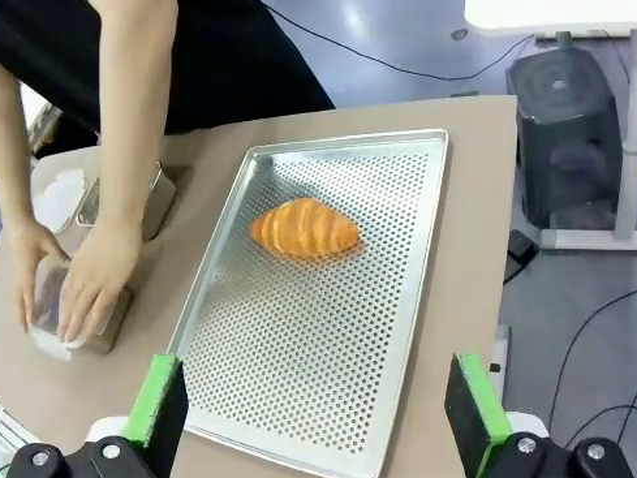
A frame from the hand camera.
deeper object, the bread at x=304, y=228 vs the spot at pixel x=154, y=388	bread at x=304, y=228
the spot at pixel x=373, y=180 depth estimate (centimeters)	57.1
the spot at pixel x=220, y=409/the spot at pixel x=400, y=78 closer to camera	spot at pixel x=220, y=409
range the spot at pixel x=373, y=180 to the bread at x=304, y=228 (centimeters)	11.1
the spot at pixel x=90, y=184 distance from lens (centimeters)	90.7
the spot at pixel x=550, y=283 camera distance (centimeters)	126.3
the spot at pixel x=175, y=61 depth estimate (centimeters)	70.1
